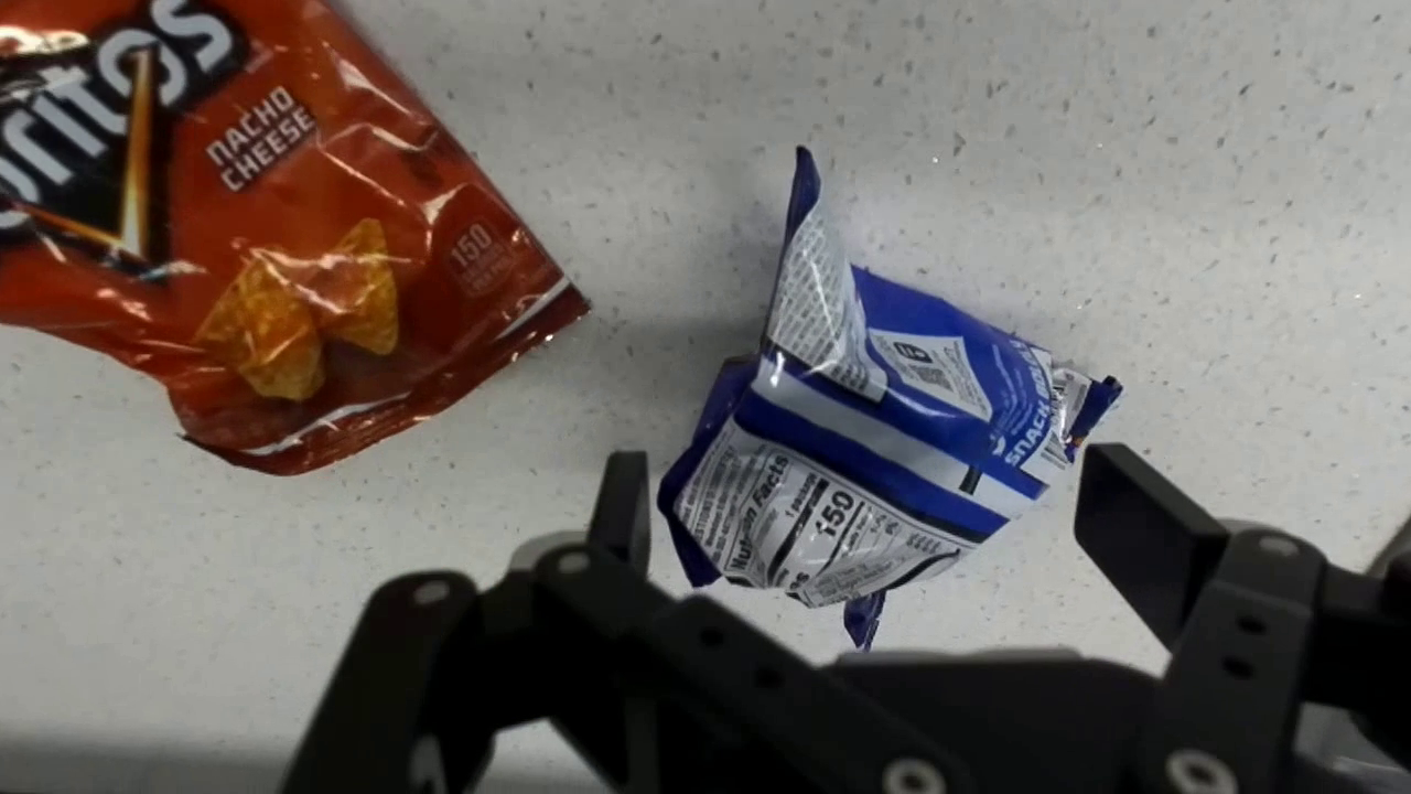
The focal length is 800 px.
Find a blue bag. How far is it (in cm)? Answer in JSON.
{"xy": [898, 422], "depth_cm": 19.3}
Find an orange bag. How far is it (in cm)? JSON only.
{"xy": [267, 240], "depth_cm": 19.7}
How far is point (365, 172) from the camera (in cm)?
20.3
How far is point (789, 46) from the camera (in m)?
0.202
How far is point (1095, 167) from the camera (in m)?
0.218
